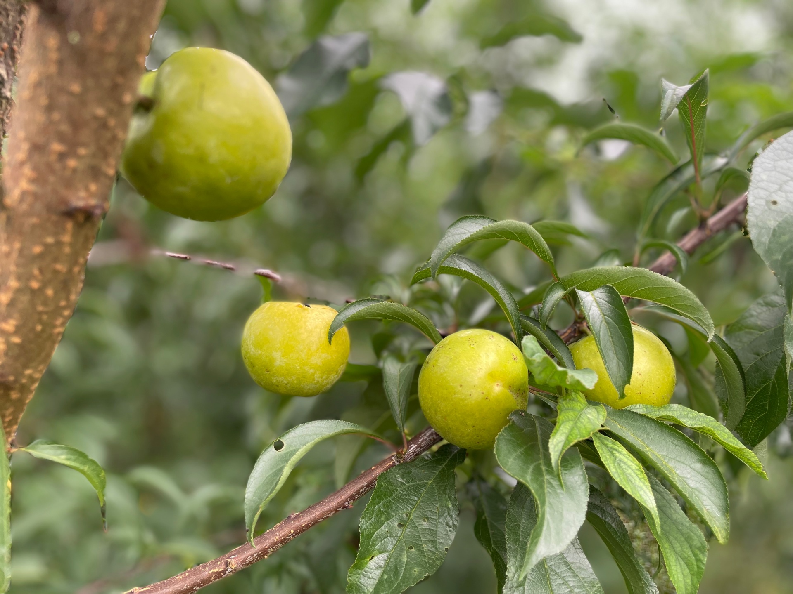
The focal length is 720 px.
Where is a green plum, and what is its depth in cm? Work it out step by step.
Position in the image: (206, 136)
Opposite edges: (206, 220), (208, 48)
Size in the image = √((208 - 206)² + (220 - 48)²) = 172 px
Real size ≈ 5.3 cm
Depth = focal length · real size / size in the image = 720 · 5.3 / 172 = 22.2 cm
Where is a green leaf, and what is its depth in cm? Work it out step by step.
Position in the image: (544, 485)
Opposite edges: (522, 411), (561, 550)
Size in the image = √((561 - 522)² + (550 - 411)²) = 144 px
Real size ≈ 4.5 cm
Depth = focal length · real size / size in the image = 720 · 4.5 / 144 = 22.5 cm
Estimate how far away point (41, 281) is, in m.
0.207
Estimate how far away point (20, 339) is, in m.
0.215
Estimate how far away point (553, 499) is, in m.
0.216
